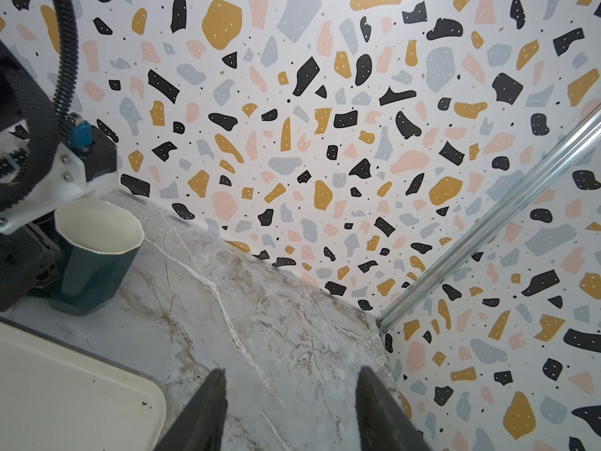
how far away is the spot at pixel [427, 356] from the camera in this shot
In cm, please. about 60.4 cm
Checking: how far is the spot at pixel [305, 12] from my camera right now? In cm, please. about 41.7 cm
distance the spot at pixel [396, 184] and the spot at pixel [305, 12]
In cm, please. about 33.0 cm
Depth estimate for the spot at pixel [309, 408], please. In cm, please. about 40.5 cm
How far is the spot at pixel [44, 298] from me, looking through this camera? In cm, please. about 27.4 cm
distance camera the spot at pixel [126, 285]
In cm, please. about 37.7 cm
